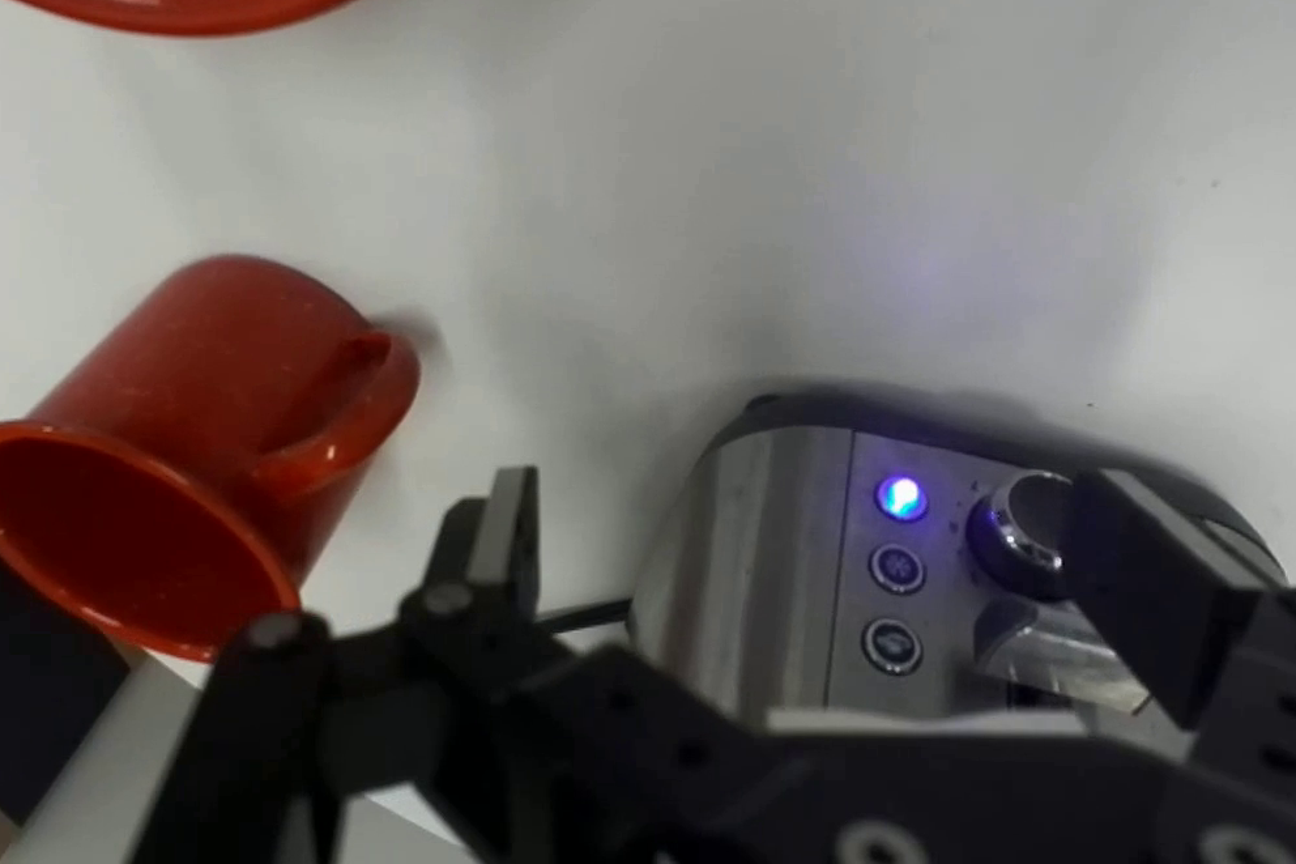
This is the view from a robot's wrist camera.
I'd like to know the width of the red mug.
~72 millimeters
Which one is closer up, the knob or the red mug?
the knob
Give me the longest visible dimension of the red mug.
~112 millimeters
